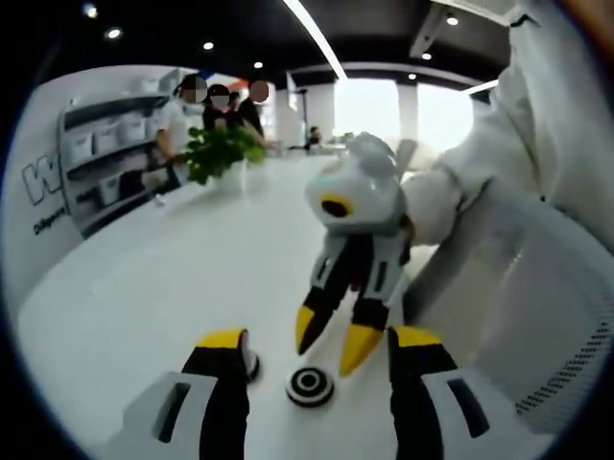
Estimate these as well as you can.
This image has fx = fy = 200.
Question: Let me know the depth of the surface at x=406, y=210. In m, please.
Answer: About 0.173 m from the camera.

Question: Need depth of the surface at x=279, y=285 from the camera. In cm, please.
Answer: Looks like 29.1 cm.

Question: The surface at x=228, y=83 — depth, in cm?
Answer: Estimated at 282.7 cm.

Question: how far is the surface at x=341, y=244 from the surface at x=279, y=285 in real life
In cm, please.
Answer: Close to 13.5 cm.

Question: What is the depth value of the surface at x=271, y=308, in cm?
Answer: Roughly 25.0 cm from the viewpoint.

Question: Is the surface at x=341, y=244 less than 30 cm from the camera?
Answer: Yes.

